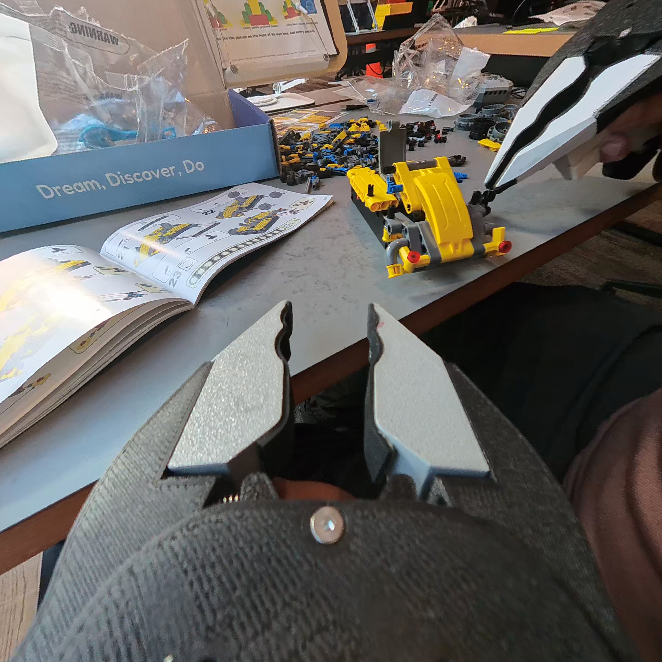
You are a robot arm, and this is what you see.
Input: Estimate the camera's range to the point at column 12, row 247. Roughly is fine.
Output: ~0.26 meters
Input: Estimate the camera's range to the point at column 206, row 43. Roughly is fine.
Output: ~0.42 meters
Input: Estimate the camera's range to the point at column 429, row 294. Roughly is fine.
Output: ~0.19 meters
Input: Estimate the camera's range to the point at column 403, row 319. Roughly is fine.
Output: ~0.18 meters
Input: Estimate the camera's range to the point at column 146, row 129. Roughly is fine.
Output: ~0.26 meters
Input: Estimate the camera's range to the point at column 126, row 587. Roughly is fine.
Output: ~0.04 meters
